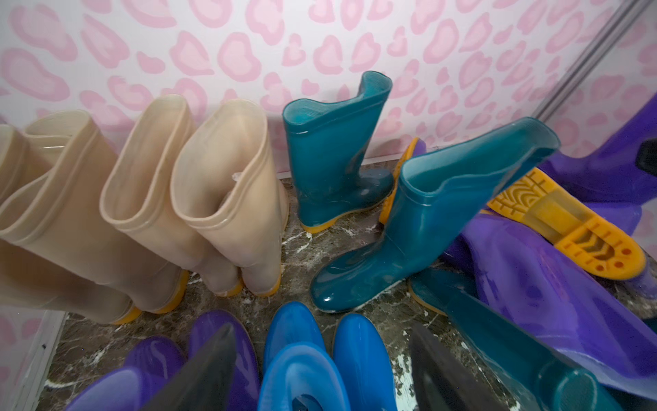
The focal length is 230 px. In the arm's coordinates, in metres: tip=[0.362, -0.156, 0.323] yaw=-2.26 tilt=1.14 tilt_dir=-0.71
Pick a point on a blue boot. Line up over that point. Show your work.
Blue boot: pixel (361, 358)
Where the gripper would land: (311, 380)
Gap right in the image ~ 0.069 m
Gap up in the image ~ 0.020 m
Image right, in the arm's axes = (cos(yaw), sin(yaw)) = (cos(-2.26), sin(-2.26)) = (-0.636, -0.772)
Image up, in the arm's axes = (-sin(yaw), cos(yaw)) = (0.772, -0.636)
Move = gap right * image right + gap up * image up = 0.069 * (-0.636, -0.772) + 0.020 * (0.772, -0.636) = (-0.028, -0.066) m
New position = tip + move = (0.362, -0.156) + (-0.028, -0.066) = (0.334, -0.222) m
Distance to move = sqrt((-0.028)**2 + (-0.066)**2) = 0.072 m
Lined up before moving (within 0.02 m)? 0.072 >= 0.02, so no
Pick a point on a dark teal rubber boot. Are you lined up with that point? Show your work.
Dark teal rubber boot: pixel (452, 178)
Where the gripper would land: (311, 380)
Gap right in the image ~ 0.114 m
Gap up in the image ~ 0.118 m
Image right, in the arm's axes = (cos(yaw), sin(yaw)) = (cos(-2.26), sin(-2.26)) = (-0.636, -0.772)
Image up, in the arm's axes = (-sin(yaw), cos(yaw)) = (0.772, -0.636)
Move = gap right * image right + gap up * image up = 0.114 * (-0.636, -0.772) + 0.118 * (0.772, -0.636) = (0.019, -0.163) m
New position = tip + move = (0.362, -0.156) + (0.019, -0.163) = (0.381, -0.319) m
Distance to move = sqrt(0.019**2 + (-0.163)**2) = 0.164 m
Lined up (within 0.02 m)? 0.164 >= 0.02, so no
